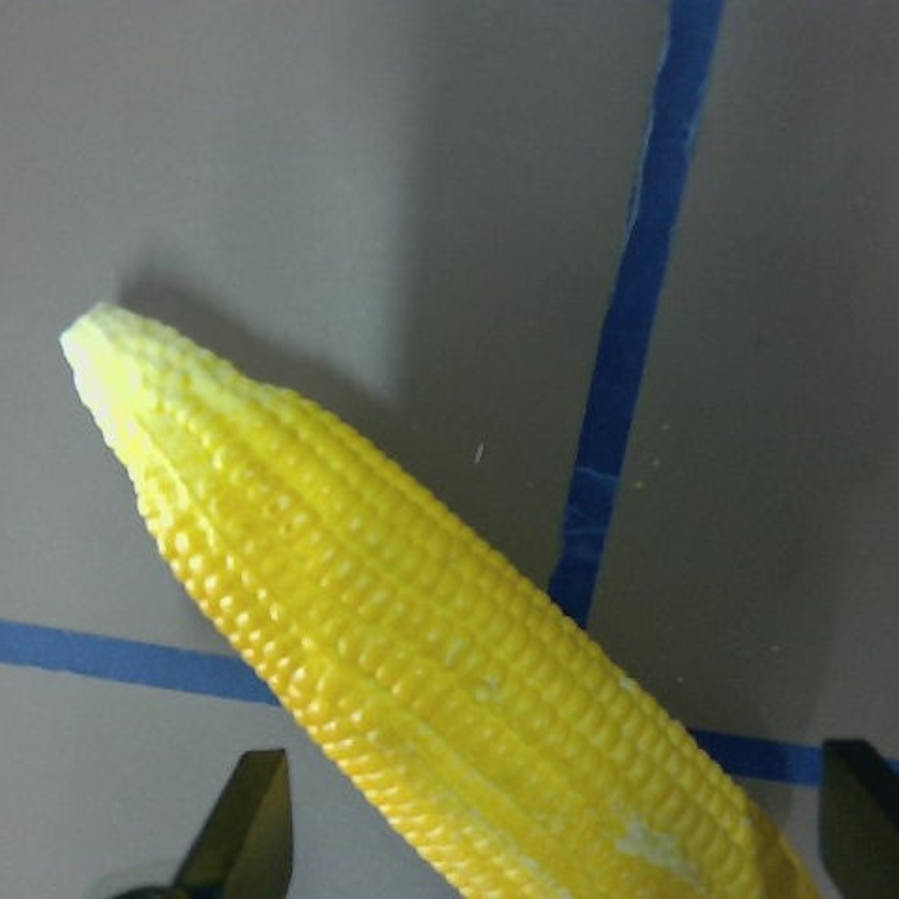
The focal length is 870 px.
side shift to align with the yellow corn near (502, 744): Left: 0.8 cm.
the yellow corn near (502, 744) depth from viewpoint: 15.5 cm.
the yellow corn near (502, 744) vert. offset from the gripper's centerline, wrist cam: Up: 0.6 cm.
